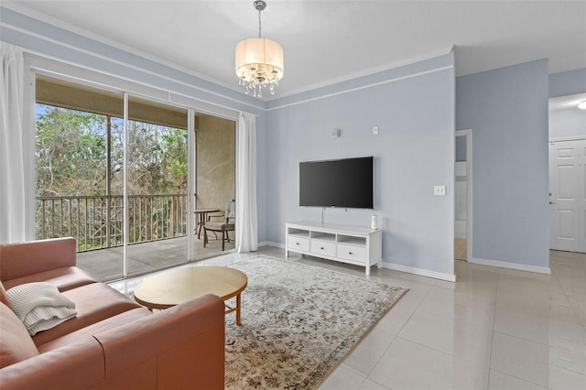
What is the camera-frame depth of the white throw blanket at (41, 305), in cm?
144.5
